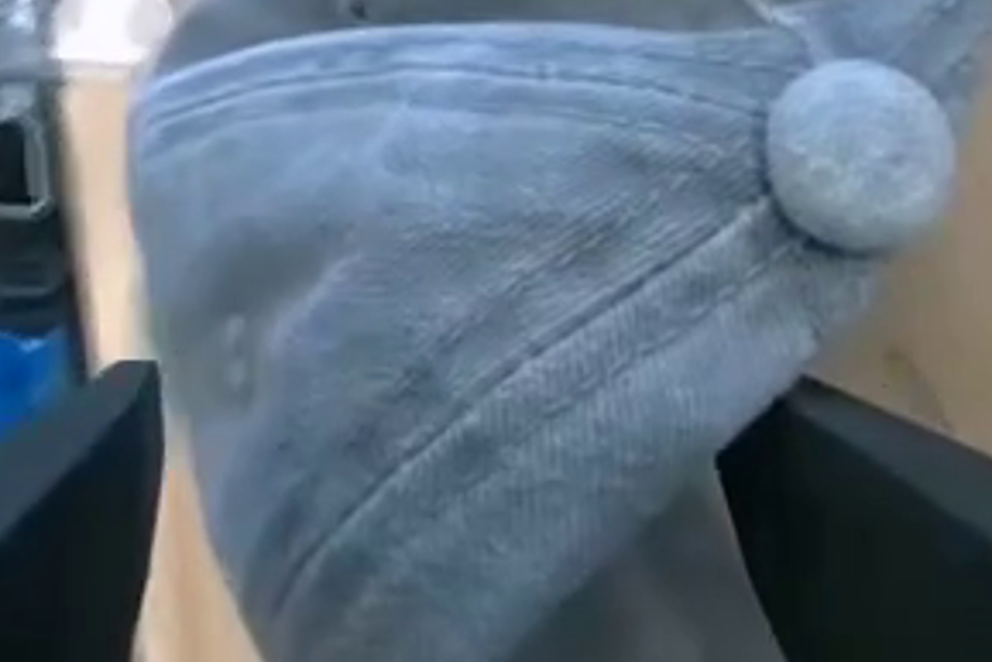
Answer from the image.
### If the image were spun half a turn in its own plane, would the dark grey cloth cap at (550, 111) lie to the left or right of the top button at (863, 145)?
right

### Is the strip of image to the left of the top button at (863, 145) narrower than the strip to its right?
no

